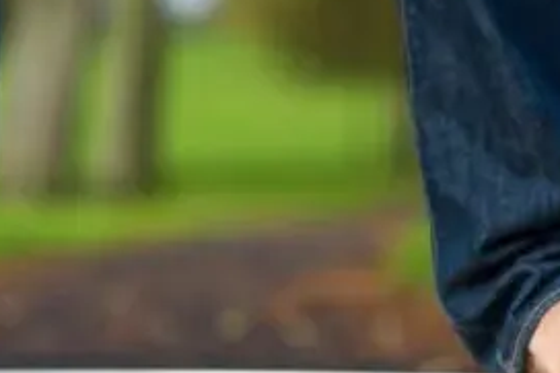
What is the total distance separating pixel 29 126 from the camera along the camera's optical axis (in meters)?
23.1

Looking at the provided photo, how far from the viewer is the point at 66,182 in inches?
932

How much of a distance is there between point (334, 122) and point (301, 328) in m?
44.3

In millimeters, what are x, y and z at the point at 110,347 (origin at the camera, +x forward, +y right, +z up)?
(6968, -510, -482)

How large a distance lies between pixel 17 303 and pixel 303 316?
1.13m

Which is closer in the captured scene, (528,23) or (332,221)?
(528,23)

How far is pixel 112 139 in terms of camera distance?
25384 mm

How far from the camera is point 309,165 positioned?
4251 cm

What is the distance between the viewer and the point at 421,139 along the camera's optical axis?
10.0 feet

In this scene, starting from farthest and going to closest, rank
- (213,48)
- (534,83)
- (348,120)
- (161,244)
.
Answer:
(213,48), (348,120), (161,244), (534,83)

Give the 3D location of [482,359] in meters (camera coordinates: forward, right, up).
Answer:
(3.05, 0.27, -0.23)

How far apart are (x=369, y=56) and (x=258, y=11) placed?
178cm

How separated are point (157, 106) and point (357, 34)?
8632 millimetres

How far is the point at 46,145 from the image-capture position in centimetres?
2317

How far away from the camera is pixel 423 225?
16897 millimetres

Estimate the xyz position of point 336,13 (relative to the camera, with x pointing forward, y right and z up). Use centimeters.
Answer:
(3331, 80, 246)

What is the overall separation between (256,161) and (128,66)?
1729 centimetres

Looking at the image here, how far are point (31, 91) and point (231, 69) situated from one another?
34385 millimetres

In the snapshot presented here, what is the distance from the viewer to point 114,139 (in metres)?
25.4

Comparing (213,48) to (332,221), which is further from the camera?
(213,48)

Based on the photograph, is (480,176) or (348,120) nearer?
(480,176)

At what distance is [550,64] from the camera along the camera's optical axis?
9.87ft

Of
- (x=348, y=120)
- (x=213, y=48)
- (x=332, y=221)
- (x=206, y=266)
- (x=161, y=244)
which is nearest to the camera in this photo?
(x=206, y=266)
